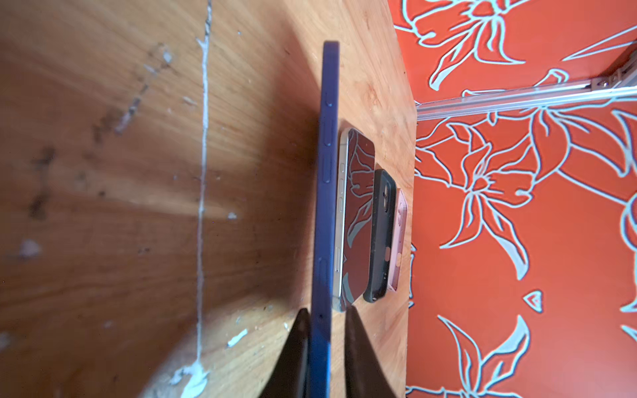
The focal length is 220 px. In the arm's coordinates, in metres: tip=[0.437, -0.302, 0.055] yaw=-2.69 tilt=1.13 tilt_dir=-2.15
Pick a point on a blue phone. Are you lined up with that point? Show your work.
Blue phone: pixel (328, 126)
Where the gripper would land if lowered vertically: (258, 301)
Error right in the image ≈ -0.002 m
Error up in the image ≈ 0.076 m
Image right, in the arm's axes = (cos(yaw), sin(yaw)) = (cos(-2.69), sin(-2.69)) = (-0.900, -0.436)
Image up, in the arm's axes = (-sin(yaw), cos(yaw)) = (0.436, -0.900)
Move = error right × image right + error up × image up = -0.002 × (-0.900, -0.436) + 0.076 × (0.436, -0.900) = (0.035, -0.068) m
New position = tip + move = (0.437, -0.302) + (0.035, -0.068) = (0.472, -0.370) m
Length of the move = √(0.035² + (-0.068)²) = 0.076 m
Lined up (within 0.02 m)? 0.076 ≥ 0.02, so no
